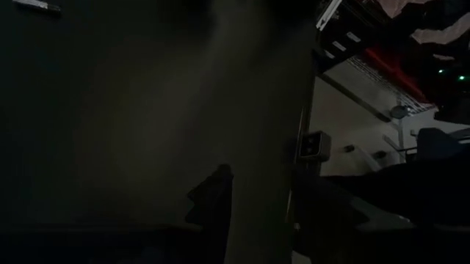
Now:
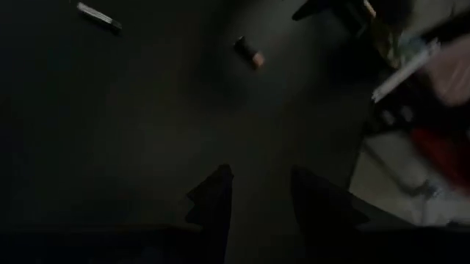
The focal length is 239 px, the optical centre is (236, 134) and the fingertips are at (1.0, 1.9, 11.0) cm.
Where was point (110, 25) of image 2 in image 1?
[47, 9]
